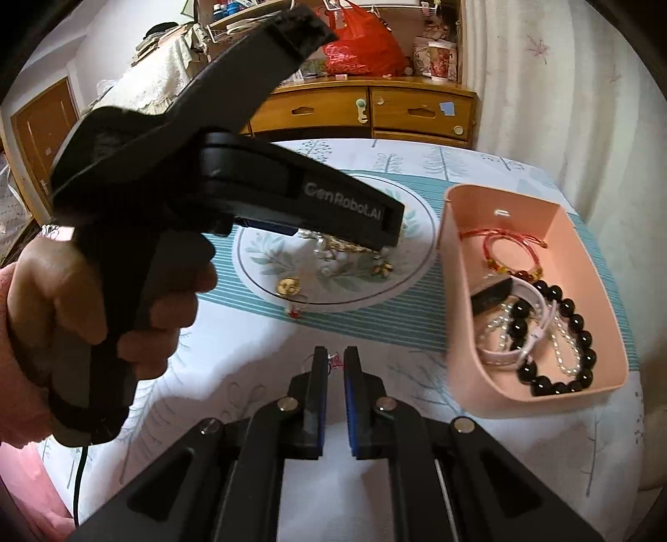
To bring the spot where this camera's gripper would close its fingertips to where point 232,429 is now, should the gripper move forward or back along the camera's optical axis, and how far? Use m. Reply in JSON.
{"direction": "back", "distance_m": 0.064}

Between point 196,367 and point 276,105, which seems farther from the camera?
point 276,105

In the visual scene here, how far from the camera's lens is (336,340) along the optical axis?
0.166 metres

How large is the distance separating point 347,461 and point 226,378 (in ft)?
0.312

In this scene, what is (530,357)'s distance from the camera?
13.3 cm

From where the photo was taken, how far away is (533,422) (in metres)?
0.108

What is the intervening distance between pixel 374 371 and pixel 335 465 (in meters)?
0.062

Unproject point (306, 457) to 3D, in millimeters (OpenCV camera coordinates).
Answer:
(-8, 50, 62)

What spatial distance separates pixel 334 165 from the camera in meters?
0.327

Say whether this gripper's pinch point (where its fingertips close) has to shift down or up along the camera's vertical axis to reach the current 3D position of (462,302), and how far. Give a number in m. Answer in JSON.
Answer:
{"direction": "up", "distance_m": 0.029}

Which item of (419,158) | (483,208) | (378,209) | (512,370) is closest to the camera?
(378,209)

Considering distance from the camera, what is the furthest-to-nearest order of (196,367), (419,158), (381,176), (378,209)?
1. (419,158)
2. (381,176)
3. (196,367)
4. (378,209)

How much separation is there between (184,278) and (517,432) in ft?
0.646

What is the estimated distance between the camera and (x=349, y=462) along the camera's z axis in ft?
0.380

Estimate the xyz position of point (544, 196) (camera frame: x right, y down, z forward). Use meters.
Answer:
(0.298, -0.128, 0.255)

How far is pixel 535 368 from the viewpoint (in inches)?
4.61

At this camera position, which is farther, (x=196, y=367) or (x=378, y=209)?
(x=196, y=367)

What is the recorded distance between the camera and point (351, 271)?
0.663 feet

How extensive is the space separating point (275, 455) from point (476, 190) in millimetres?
229

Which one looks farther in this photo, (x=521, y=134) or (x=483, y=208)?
(x=521, y=134)

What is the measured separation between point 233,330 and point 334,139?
1.248ft

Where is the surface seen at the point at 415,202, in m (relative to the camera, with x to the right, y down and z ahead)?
(0.086, -0.090, 0.254)

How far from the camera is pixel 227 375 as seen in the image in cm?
15.6

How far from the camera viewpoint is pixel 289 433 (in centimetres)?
6.8

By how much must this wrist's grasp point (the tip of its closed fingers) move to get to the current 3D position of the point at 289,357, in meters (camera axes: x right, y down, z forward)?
(-0.031, 0.010, 0.032)

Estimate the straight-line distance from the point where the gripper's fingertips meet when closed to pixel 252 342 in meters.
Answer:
0.073
